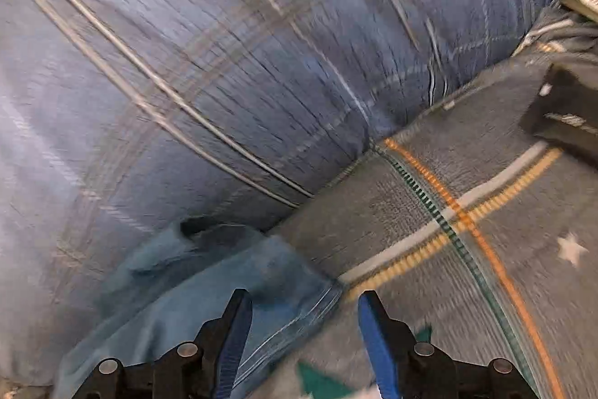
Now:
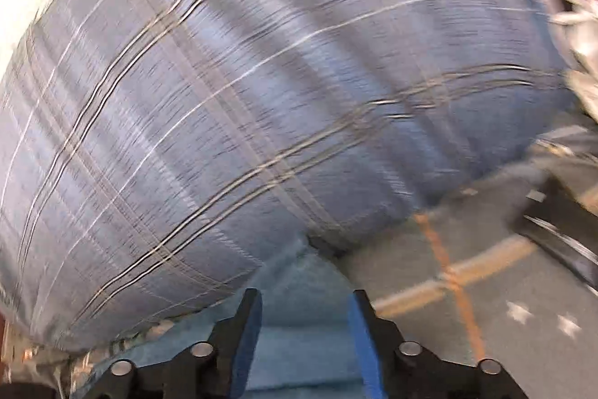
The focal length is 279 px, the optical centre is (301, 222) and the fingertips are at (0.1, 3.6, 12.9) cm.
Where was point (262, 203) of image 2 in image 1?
[154, 151]
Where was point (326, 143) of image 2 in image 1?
[224, 44]
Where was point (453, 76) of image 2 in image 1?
out of view
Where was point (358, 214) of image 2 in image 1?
[295, 145]
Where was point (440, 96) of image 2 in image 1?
out of view
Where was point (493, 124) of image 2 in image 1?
[466, 9]
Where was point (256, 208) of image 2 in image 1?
[148, 161]
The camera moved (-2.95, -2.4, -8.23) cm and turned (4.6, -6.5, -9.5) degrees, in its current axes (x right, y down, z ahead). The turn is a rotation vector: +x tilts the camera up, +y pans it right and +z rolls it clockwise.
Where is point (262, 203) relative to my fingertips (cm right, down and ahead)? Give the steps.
Match in image 1: (154, 151)
Lens distortion: too large to triangulate
Depth: about 24.0 cm
Right of the camera = (x - centre x) * depth / focal length = (262 - 301) * 24.0 / 279 = -3.4 cm
Down from the camera = (y - centre y) * depth / focal length = (203 - 222) * 24.0 / 279 = -1.6 cm
From the fingertips = (right, down, depth) - fingertips = (-3.4, -1.6, 24.0) - (0.1, 3.6, 12.9) = (-3.5, -5.2, 11.1) cm
Between the fingers? no
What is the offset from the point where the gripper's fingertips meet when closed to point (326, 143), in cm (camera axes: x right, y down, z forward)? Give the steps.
Match in image 1: (224, 44)
Lens distortion: too large to triangulate
Depth: about 21.0 cm
Right of the camera: about 2.0 cm
Down from the camera: about -6.2 cm
From the fingertips = (right, down, depth) - fingertips = (2.0, -6.2, 21.0) - (0.1, 3.6, 12.9) = (1.9, -9.8, 8.1) cm
Between the fingers? no
